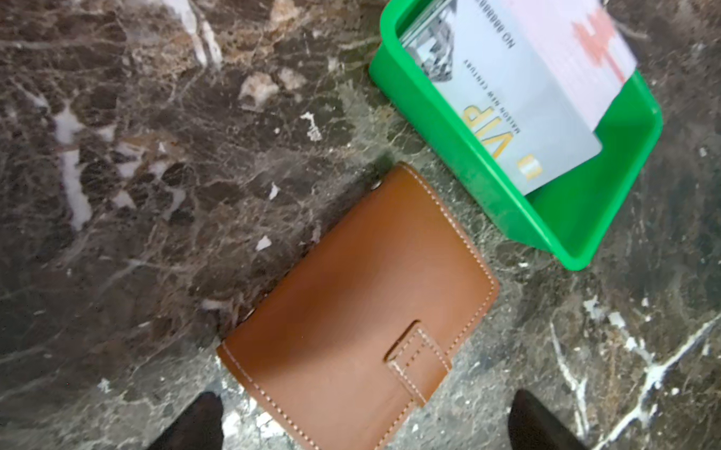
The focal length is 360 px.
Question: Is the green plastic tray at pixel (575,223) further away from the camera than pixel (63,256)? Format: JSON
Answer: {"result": true}

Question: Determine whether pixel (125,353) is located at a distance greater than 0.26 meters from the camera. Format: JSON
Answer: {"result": false}

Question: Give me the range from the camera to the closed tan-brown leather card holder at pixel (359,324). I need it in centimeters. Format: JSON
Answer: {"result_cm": 14.6}

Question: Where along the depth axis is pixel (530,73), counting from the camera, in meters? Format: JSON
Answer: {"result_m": 0.140}

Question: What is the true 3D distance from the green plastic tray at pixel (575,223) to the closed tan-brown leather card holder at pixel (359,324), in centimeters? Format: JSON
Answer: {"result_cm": 11.1}

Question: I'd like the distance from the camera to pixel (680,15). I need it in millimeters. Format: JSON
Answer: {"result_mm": 242}

